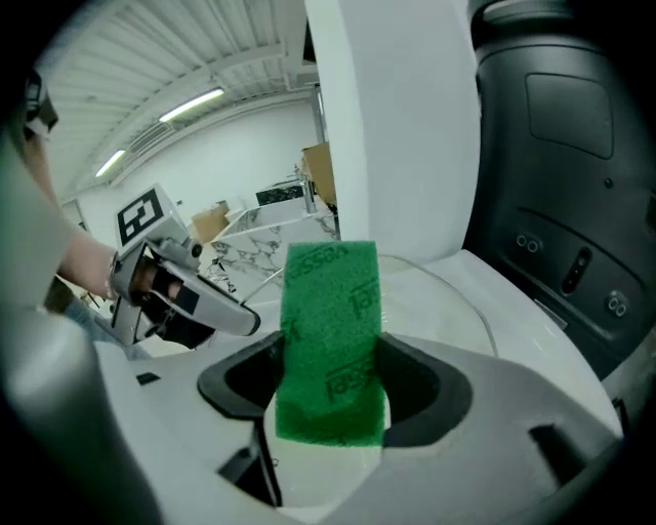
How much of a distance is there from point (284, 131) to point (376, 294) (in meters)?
3.81

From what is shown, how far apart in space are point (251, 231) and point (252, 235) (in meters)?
0.01

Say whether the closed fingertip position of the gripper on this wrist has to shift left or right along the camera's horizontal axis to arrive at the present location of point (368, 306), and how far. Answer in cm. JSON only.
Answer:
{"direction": "right", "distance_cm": 3.2}

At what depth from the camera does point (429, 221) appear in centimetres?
24.1

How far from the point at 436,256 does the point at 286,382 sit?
33.6 cm

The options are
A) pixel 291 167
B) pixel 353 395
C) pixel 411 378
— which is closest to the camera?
pixel 411 378

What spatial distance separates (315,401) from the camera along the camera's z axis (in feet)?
0.25

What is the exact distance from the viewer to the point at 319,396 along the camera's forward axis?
7.8 centimetres

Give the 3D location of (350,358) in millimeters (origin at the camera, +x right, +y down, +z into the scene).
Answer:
(13, 61, 85)

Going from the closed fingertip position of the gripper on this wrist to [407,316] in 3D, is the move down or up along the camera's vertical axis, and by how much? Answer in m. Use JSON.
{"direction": "down", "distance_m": 0.032}

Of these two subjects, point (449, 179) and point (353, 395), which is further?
point (449, 179)

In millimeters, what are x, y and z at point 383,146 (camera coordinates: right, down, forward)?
(72, -147, 170)

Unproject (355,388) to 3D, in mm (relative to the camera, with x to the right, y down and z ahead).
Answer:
(16, 82, 80)

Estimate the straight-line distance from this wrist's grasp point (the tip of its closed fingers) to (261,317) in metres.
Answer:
0.14

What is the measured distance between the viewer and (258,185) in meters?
3.16

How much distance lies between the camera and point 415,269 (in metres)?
0.24

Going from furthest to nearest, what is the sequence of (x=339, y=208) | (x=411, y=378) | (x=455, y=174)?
1. (x=339, y=208)
2. (x=455, y=174)
3. (x=411, y=378)

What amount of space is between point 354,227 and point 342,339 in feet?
0.82

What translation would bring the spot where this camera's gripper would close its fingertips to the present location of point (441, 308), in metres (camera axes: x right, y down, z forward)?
(0.171, 0.020, 0.085)

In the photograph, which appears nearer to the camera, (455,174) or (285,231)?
(455,174)

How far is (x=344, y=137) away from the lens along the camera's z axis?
22.0 centimetres

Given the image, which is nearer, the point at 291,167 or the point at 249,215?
the point at 249,215

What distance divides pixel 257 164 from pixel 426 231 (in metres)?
3.79

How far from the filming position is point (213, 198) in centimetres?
318.9

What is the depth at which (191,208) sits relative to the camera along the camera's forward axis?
10.283 ft

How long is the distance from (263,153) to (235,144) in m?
0.74

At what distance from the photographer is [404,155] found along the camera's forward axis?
17.9 centimetres
